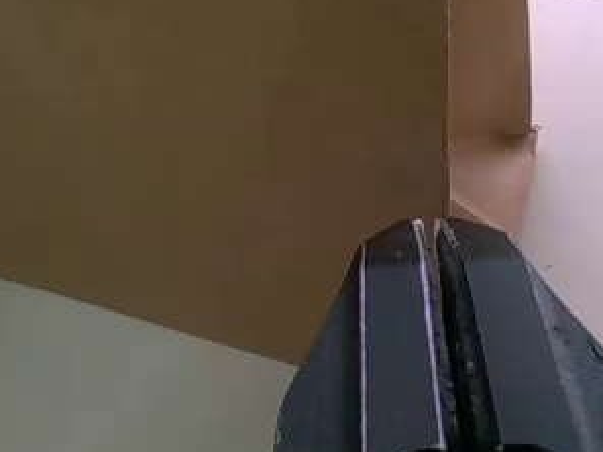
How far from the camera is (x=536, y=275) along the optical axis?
0.250ft

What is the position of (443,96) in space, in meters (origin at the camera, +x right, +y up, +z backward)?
(0.024, 0.022, -0.132)

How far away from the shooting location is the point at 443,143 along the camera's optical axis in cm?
13.7

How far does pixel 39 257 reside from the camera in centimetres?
22.7

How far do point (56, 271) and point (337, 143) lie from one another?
116mm

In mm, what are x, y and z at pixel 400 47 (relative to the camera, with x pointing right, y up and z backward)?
(16, 30, -131)

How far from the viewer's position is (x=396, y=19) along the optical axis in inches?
5.05

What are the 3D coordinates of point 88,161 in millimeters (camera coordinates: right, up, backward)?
(-48, 15, -185)

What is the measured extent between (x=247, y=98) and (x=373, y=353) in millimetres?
89

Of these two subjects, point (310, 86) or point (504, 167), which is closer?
point (310, 86)

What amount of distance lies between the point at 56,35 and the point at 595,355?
0.14m

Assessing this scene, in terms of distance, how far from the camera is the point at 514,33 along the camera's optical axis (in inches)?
8.71

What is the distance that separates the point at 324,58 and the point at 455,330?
0.08 metres

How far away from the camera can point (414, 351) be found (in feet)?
0.23

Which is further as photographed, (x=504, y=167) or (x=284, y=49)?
(x=504, y=167)

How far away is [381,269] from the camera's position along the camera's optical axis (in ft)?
0.26

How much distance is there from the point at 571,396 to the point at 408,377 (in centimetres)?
1.3

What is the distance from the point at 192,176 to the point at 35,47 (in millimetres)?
44

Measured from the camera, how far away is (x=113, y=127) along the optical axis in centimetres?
17.4

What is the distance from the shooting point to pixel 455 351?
7.2 cm
